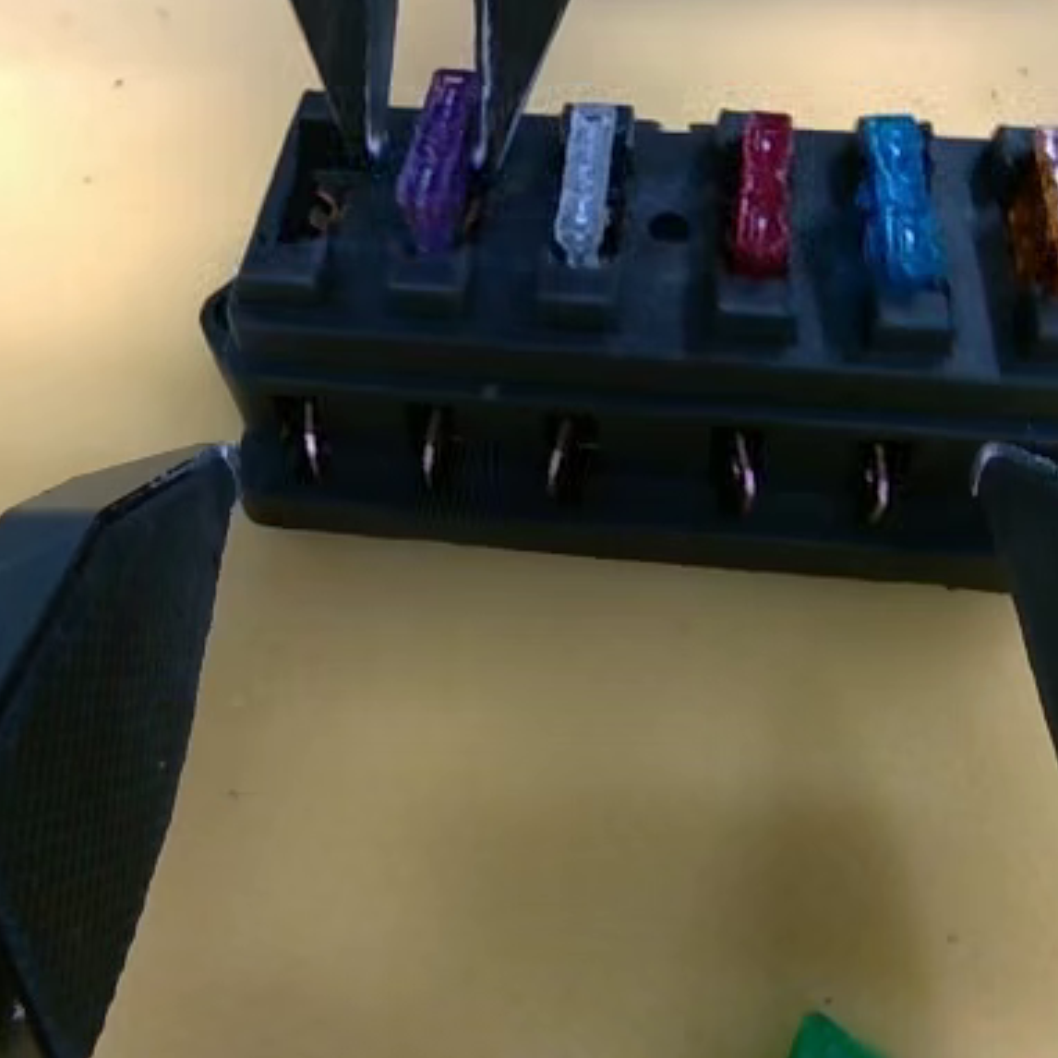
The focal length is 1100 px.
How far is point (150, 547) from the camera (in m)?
0.082
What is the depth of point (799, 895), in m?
0.103
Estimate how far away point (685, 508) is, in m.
0.119
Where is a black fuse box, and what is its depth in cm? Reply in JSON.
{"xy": [660, 408], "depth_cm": 11.1}
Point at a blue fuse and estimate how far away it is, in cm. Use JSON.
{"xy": [901, 245], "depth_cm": 10.7}
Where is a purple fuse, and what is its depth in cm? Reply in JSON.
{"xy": [433, 175], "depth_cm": 11.2}
